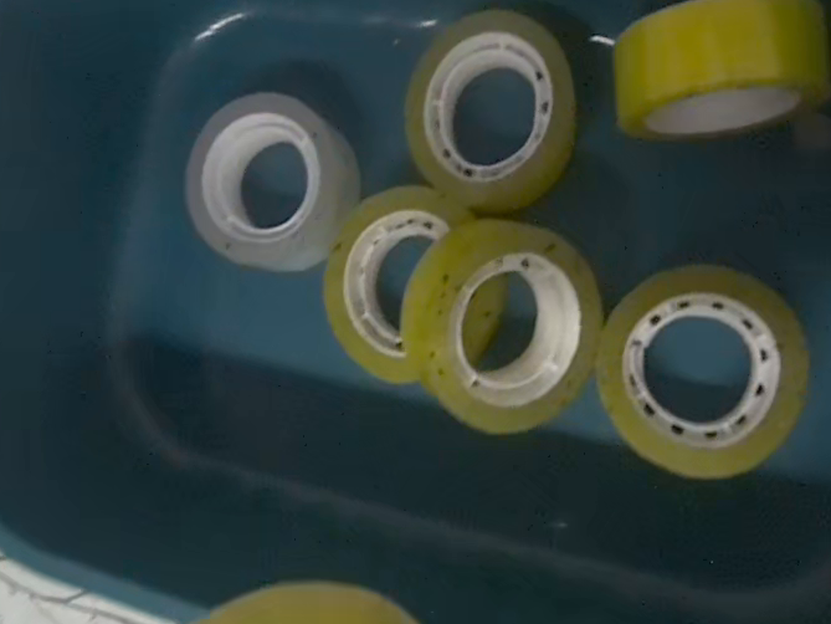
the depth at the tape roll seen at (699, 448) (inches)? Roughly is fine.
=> 8 in
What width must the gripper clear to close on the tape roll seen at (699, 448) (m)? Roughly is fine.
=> 0.05 m
